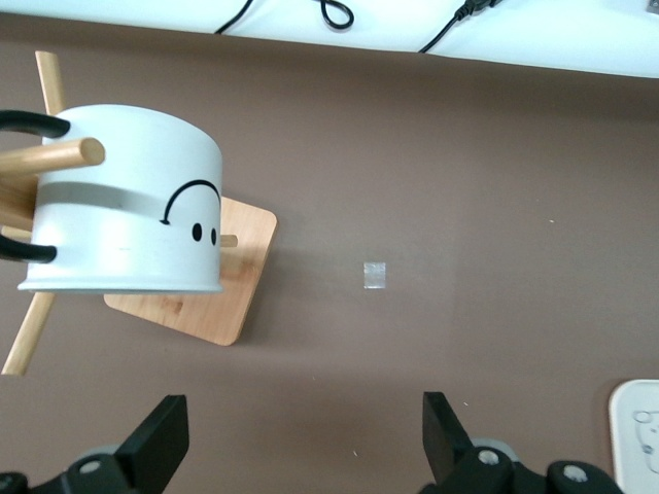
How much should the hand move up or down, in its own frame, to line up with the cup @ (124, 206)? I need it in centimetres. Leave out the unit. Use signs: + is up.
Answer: +8.1
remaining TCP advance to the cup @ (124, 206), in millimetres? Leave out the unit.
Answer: 18
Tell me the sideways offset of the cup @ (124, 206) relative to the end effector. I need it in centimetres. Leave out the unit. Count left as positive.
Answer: +8.2
